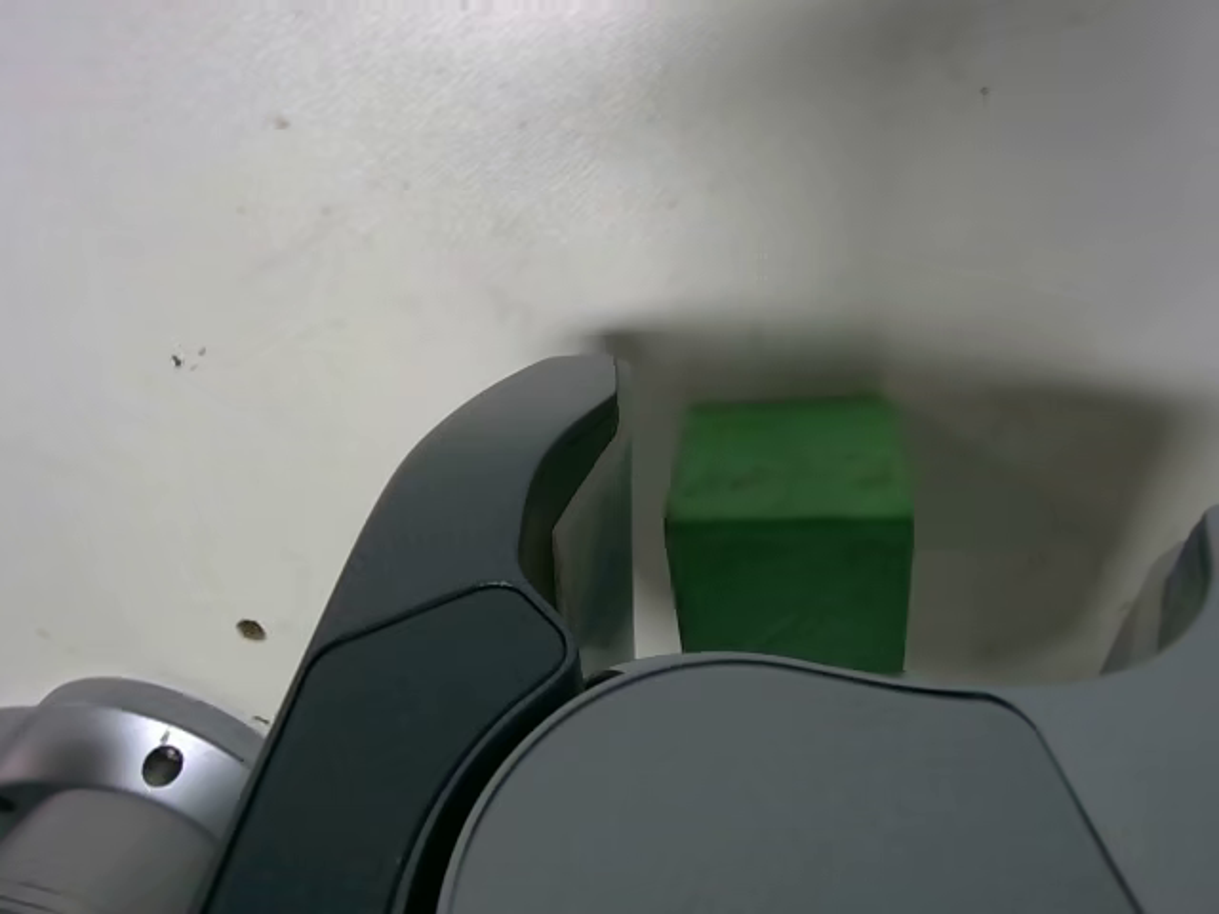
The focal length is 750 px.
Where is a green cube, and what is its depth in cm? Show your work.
Location: (789, 524)
Edges: (667, 535), (911, 535)
Apparent size = 911 − 667 = 244 px
Real size ≈ 3.7 cm
Distance from the camera = focal length × real size / apparent size = 750 × 3.7 / 244 = 11.4 cm
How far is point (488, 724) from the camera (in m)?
0.064
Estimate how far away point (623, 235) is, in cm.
13.4
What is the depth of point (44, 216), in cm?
15.3
